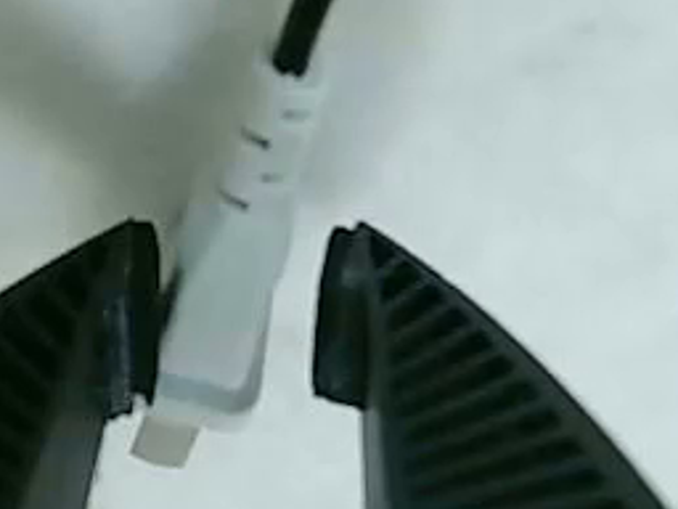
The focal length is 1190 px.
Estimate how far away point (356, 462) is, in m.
0.17
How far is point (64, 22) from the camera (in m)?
0.12
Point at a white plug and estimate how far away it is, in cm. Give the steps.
Pixel: (237, 226)
Edge pixels: (175, 253), (279, 276)
Size in pixels = √((279 − 175)² + (276 − 253)²) = 107 px
True size ≈ 1.1 cm
Distance = focal length × true size ÷ size in pixels = 1190 × 1.1 ÷ 107 = 12.2 cm
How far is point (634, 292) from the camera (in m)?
0.14
